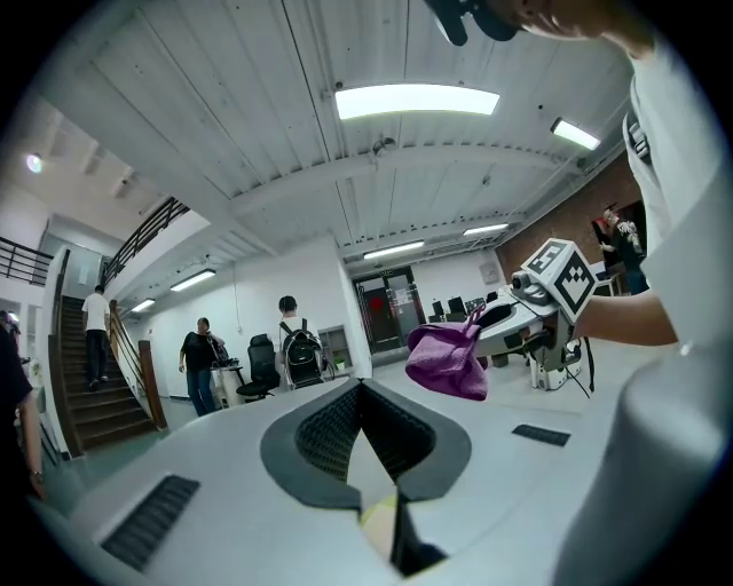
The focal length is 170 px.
Q1. Determine whether the point at (337, 374) or the point at (314, 278) is closer to the camera. Answer in a sentence.
A1. The point at (337, 374) is the nearer one.

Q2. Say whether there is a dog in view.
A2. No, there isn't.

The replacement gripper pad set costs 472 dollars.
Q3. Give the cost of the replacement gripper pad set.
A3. 472 dollars

Q4. Out of the point at (363, 223) and the cloth at (448, 361), which is closer in? Tell me briefly.
A4. Going with the cloth at (448, 361).

Q5. For this image, determine the depth of the point at (277, 174). Round it. Tell me briefly.
A5. Maybe 1.5 m.

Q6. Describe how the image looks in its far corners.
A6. Dark, nearly black

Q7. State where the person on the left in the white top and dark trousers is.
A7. The person is on the staircase.

